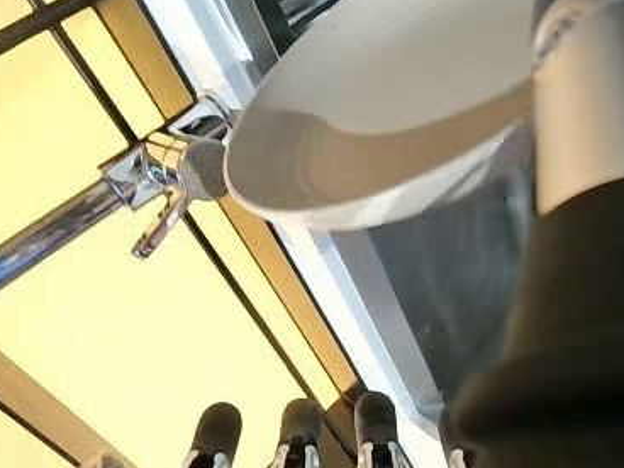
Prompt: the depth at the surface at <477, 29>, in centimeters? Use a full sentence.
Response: Measured from the camera, the surface at <477, 29> is 25.9 cm away.

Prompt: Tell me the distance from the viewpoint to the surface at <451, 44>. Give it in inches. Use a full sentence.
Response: The surface at <451, 44> lies at roughly 10.4 in from the camera.

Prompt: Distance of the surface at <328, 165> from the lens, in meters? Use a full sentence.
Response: The camera sees the surface at <328, 165> at a depth of 0.249 m.

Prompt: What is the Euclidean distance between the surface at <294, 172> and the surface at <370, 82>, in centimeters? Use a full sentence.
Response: The direct distance between the surface at <294, 172> and the surface at <370, 82> works out to 7.2 cm.

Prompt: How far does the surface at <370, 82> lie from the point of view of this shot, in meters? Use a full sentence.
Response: The range from the camera to the surface at <370, 82> is 0.279 m.

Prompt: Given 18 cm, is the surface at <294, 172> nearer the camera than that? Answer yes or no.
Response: No.

